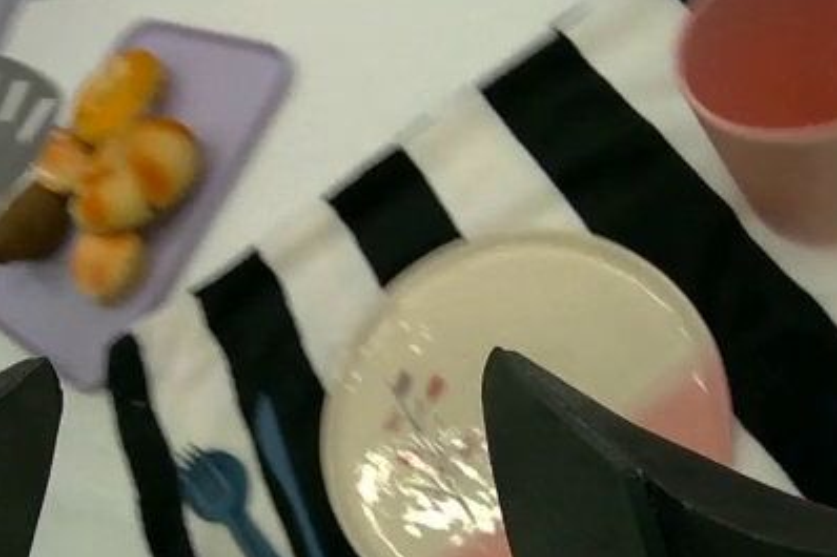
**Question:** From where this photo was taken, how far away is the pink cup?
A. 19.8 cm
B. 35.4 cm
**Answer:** B. 35.4 cm

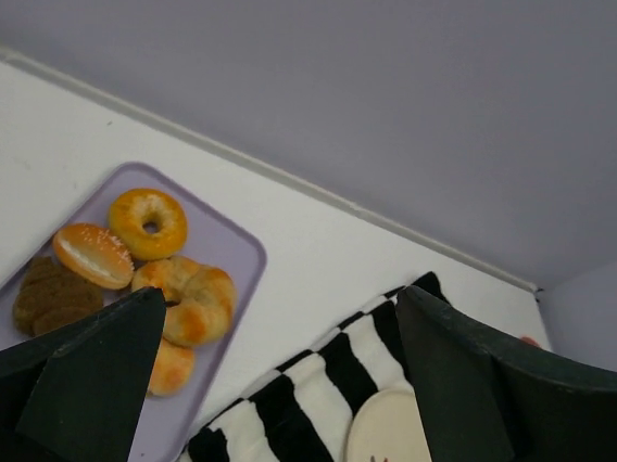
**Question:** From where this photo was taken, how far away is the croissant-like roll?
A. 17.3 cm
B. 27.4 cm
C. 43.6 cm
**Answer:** C. 43.6 cm

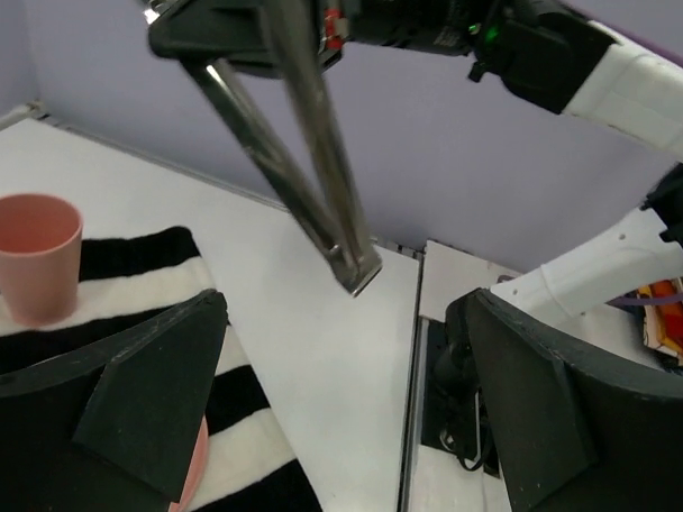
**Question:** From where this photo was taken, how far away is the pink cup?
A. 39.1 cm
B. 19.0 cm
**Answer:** A. 39.1 cm

